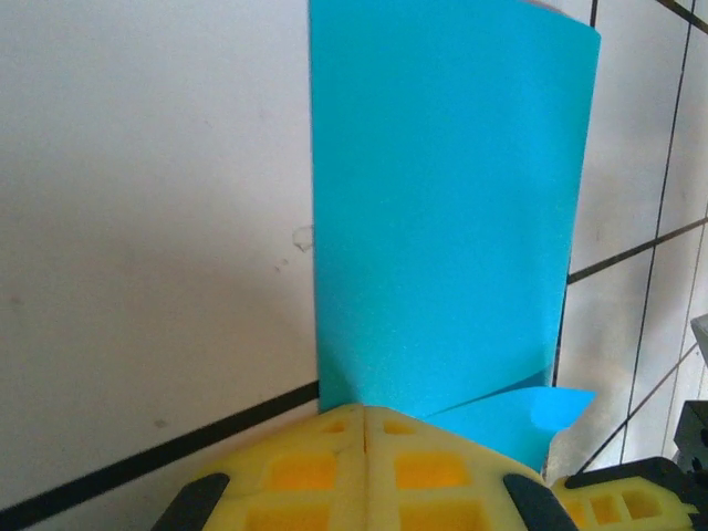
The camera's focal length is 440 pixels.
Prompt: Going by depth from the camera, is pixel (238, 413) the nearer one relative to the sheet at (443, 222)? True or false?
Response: true

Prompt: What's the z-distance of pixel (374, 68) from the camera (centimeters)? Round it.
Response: 8

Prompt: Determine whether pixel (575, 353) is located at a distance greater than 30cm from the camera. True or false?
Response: false

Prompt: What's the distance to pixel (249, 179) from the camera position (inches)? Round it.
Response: 3

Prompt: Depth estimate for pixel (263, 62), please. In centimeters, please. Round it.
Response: 7

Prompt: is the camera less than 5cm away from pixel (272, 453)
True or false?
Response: false

